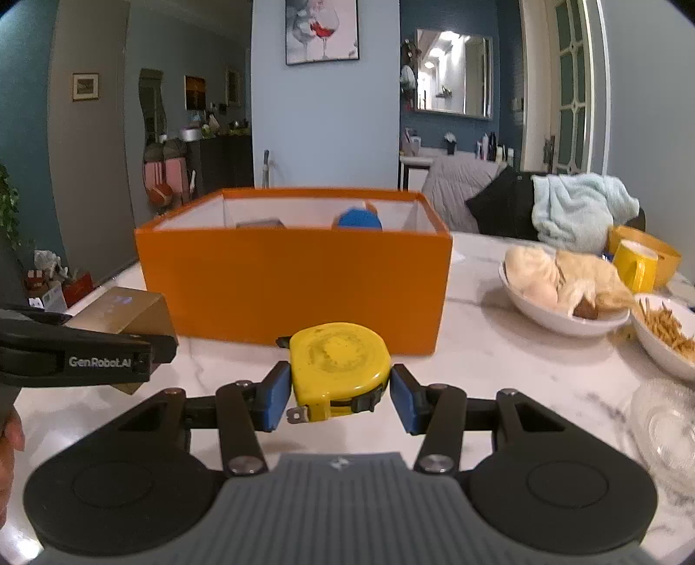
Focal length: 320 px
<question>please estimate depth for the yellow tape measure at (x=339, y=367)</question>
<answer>5.2 inches</answer>
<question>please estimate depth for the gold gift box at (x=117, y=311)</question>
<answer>6.6 inches</answer>
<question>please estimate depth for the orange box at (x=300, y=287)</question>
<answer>10.6 inches</answer>
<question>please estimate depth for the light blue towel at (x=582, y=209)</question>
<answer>22.1 inches</answer>
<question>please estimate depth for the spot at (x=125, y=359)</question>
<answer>4.9 inches</answer>
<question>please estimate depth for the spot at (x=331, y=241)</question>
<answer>9.8 inches</answer>
